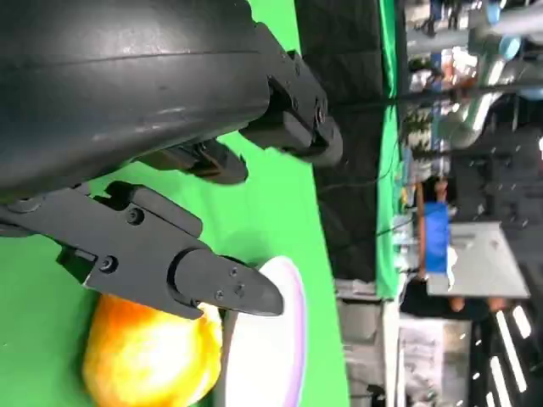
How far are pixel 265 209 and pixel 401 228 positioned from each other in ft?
2.705

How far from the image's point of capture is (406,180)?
4.889ft

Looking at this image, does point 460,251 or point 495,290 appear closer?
point 495,290

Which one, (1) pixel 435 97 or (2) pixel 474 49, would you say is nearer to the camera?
(1) pixel 435 97

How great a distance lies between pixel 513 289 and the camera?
4.353 feet

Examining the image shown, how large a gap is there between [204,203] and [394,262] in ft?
3.298

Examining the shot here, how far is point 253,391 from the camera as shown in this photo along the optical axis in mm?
334

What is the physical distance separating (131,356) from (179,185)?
5.03 inches

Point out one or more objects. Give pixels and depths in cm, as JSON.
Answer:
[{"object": "bread", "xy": [148, 357], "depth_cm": 16.0}]

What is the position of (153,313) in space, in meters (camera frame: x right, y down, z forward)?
(-0.060, 0.054, 0.164)

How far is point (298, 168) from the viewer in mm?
513

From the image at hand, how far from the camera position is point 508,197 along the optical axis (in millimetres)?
2275

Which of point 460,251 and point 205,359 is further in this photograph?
point 460,251

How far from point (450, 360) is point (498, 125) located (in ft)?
12.881

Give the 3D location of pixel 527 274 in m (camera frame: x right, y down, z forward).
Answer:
(4.063, 1.132, 5.342)

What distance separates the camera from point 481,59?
1.381 m

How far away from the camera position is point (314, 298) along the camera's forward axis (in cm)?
55.2

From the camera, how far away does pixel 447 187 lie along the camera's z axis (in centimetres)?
252.1
